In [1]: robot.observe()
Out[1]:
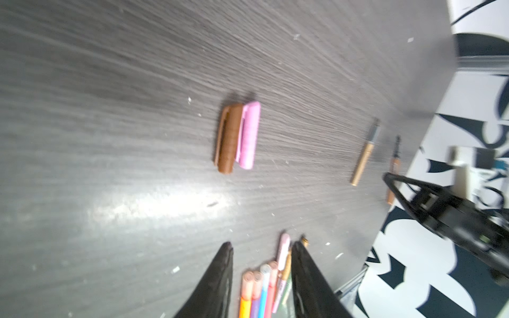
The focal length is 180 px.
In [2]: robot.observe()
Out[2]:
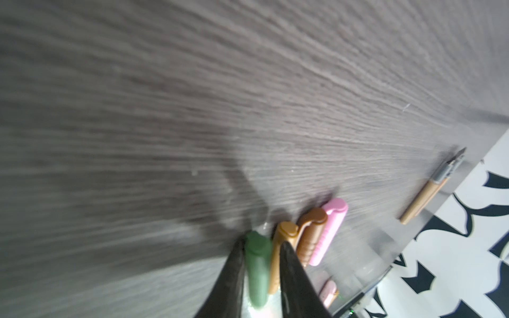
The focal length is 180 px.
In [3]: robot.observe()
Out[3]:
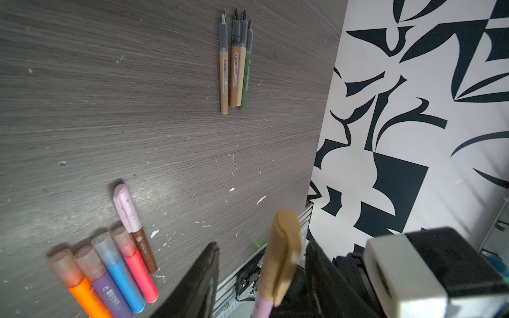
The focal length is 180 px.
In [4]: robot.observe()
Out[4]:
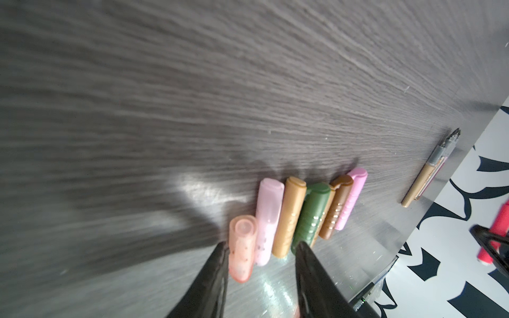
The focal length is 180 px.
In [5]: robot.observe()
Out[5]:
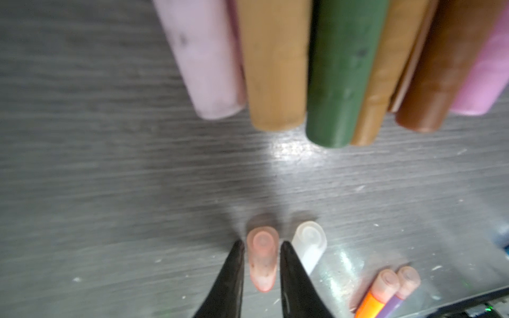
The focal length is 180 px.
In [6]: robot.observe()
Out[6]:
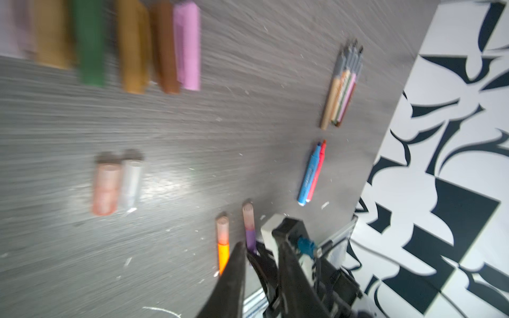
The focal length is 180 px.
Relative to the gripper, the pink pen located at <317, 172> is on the right.
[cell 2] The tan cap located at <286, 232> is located 1.8 centimeters from the end effector's fingertips.
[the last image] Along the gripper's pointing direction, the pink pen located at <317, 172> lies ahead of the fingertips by 23.0 centimeters.
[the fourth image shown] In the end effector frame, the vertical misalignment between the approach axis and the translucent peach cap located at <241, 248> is 0.3 centimeters up.
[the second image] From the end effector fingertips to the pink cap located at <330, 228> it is 5.6 centimeters.
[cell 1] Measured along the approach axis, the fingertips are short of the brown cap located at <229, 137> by 7.7 centimeters.
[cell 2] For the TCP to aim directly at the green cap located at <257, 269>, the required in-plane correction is 0.1 centimeters to the left and 0.3 centimeters down.
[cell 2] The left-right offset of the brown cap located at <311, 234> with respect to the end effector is 3.3 centimeters to the right.
